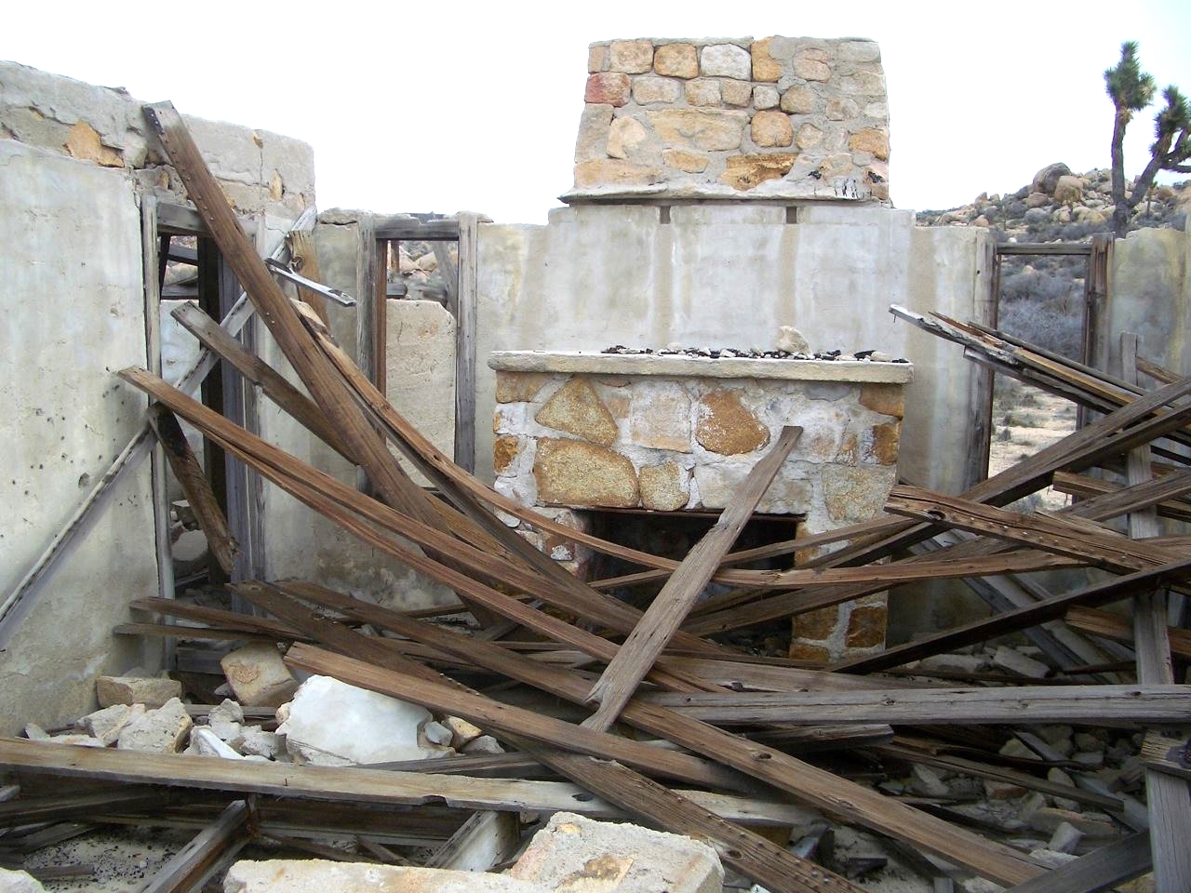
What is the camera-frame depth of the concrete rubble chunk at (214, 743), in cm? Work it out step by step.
Edge pixels: (188, 749), (243, 757)
Actual span across the view ≈ 20.0 cm
Span in the image = √((243 − 188)² + (757 − 749)²) = 56 px
Focal length ≈ 1020 px
Depth = focal length × actual span ÷ span in the image = 1020 × 20.0 ÷ 56 = 364.3 cm
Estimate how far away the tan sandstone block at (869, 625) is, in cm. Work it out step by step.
Edge pixels: (866, 605), (866, 649)
Actual span across the view ≈ 20.3 cm
Span in the image = 649 − 605 = 44 px
Depth = focal length × actual span ÷ span in the image = 1020 × 20.3 ÷ 44 = 470.6 cm
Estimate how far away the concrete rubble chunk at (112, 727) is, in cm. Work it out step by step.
Edge pixels: (88, 736), (146, 707)
Actual span across the view ≈ 25.2 cm
Span in the image = √((146 − 88)² + (736 − 707)²) = 65 px
Depth = focal length × actual span ÷ span in the image = 1020 × 25.2 ÷ 65 = 395.4 cm
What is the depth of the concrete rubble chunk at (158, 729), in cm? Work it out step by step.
Edge pixels: (116, 748), (188, 713)
Actual span across the view ≈ 30.0 cm
Span in the image = √((188 − 116)² + (748 − 713)²) = 80 px
Depth = focal length × actual span ÷ span in the image = 1020 × 30.0 ÷ 80 = 382.5 cm
